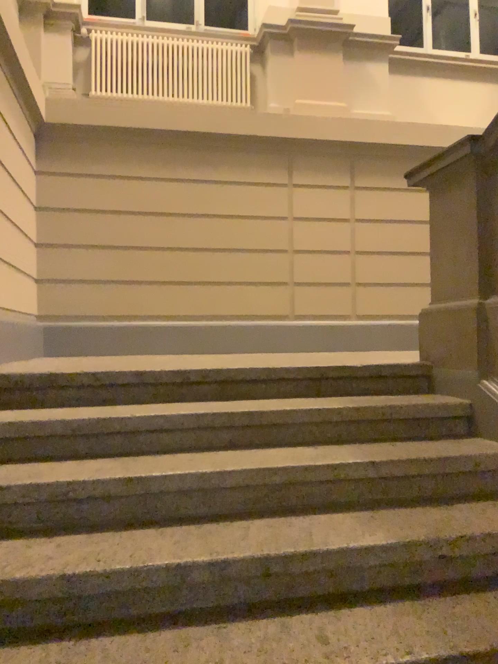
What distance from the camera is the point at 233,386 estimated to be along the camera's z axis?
2.47 meters

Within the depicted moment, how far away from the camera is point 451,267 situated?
2578mm

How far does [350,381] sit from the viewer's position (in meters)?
2.63

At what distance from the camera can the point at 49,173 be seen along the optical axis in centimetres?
466

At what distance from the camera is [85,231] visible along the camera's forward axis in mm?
4715

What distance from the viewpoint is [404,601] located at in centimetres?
154

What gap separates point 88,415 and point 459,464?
1402mm

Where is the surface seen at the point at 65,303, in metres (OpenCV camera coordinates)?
(-1.52, -0.18, 4.62)

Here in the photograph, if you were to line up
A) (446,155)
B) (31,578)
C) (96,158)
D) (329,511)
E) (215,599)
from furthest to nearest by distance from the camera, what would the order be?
1. (96,158)
2. (446,155)
3. (329,511)
4. (215,599)
5. (31,578)

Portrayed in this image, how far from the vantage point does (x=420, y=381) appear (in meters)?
2.66

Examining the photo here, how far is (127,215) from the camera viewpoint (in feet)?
15.7

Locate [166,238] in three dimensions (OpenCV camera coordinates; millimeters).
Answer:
(-719, -755, 4867)

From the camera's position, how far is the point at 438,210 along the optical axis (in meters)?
2.61

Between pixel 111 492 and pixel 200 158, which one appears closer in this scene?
pixel 111 492

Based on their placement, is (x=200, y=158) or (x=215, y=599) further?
(x=200, y=158)

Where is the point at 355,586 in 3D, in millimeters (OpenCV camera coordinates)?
(309, 752, 1596)

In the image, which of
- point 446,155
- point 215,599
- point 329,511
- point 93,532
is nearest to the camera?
point 215,599

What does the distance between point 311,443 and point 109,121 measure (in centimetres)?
371

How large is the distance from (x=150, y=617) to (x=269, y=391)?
115cm

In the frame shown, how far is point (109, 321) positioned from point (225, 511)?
314 centimetres

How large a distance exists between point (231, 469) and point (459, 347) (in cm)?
126

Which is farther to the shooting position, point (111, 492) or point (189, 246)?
point (189, 246)

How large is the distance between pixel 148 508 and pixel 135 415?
0.43 meters
